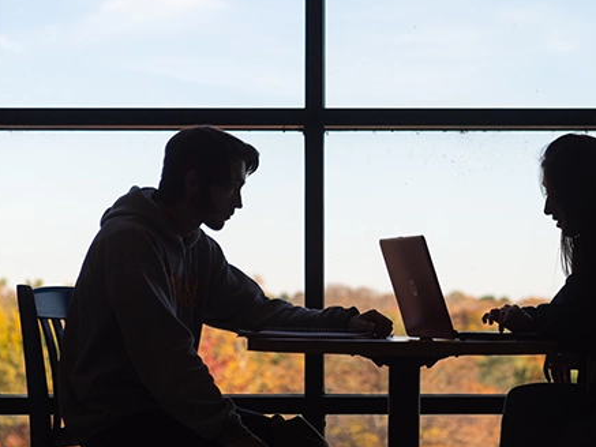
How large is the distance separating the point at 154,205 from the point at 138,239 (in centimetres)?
15

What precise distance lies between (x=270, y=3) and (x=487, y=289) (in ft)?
3.26

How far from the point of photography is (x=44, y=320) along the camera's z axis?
3.47 m

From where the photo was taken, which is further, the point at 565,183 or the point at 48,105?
the point at 48,105

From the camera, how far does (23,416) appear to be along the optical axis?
416 centimetres

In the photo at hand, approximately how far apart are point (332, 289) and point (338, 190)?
0.27 metres

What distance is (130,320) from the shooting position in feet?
10.1

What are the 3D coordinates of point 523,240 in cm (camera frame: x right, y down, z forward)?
(62, 5, 407)

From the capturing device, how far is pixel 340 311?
11.2 ft

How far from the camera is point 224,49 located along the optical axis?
13.6 feet

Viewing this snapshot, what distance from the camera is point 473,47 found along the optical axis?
4.11 meters

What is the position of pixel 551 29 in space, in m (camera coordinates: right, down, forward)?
(0.70, -0.54, 4.11)

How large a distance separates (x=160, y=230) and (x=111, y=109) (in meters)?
0.94

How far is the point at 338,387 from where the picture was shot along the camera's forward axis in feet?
13.4

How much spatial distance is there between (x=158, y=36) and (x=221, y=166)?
100cm

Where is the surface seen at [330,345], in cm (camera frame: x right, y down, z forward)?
(7, 25, 302)

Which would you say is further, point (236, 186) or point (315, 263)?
point (315, 263)

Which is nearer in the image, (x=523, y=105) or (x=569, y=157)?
(x=569, y=157)

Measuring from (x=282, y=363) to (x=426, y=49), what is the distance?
95 cm

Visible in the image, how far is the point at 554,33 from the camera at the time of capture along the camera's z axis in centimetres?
410

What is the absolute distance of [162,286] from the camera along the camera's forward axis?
3.14 metres
